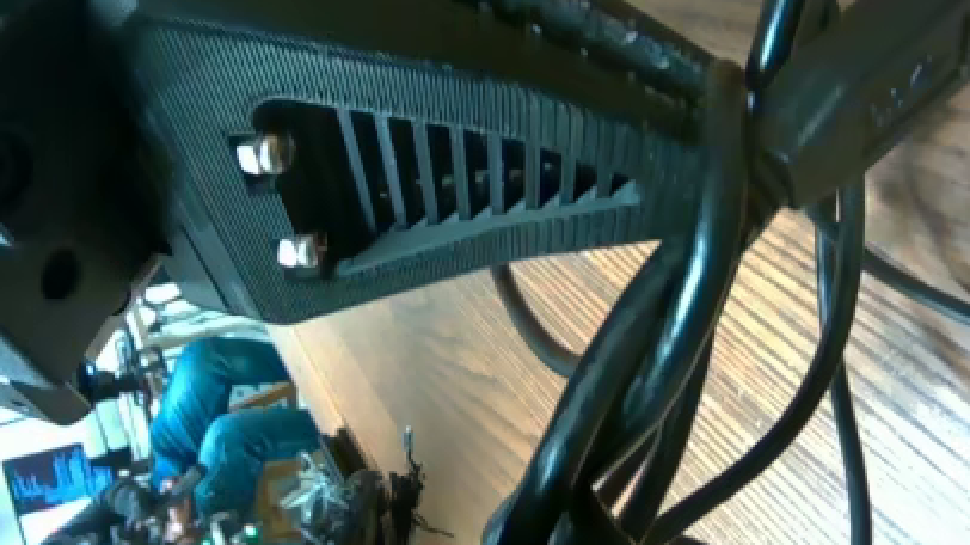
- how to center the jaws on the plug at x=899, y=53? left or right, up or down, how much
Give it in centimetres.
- right by 4.8 cm, up by 5.2 cm
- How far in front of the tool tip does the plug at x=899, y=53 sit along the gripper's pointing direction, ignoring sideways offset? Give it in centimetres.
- 1.9 cm
